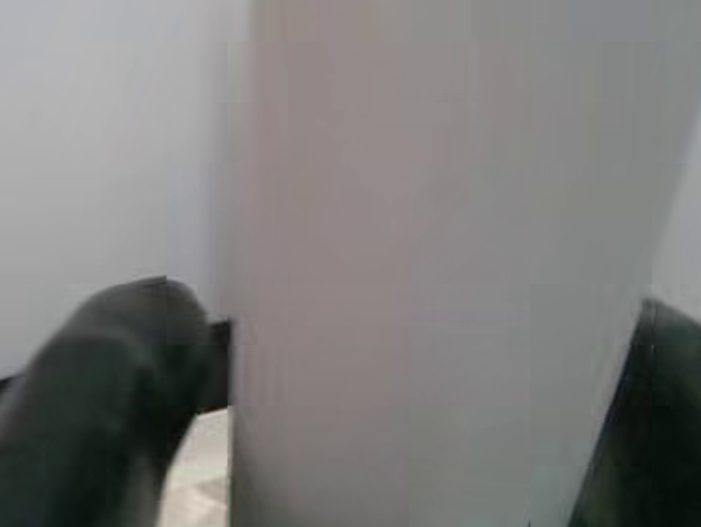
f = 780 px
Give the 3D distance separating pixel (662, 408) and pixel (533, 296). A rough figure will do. about 2 cm
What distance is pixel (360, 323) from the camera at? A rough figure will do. about 6 cm
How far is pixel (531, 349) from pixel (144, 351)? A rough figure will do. about 3 cm
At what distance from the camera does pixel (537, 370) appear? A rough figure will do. about 6 cm
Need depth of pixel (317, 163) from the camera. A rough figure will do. about 6 cm
